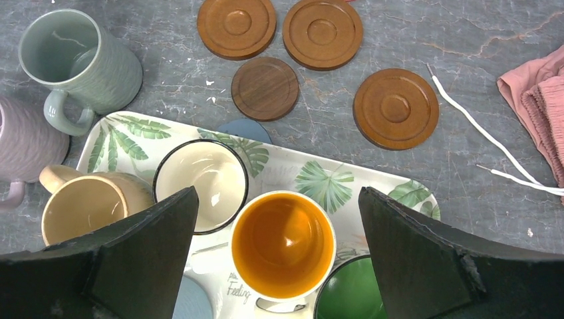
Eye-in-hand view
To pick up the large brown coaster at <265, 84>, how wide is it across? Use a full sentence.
In reality, the large brown coaster at <265, 84> is 8.9 cm wide.
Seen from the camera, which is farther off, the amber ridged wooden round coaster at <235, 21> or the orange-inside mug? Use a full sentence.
Between the amber ridged wooden round coaster at <235, 21> and the orange-inside mug, the one lying at greater depth is the amber ridged wooden round coaster.
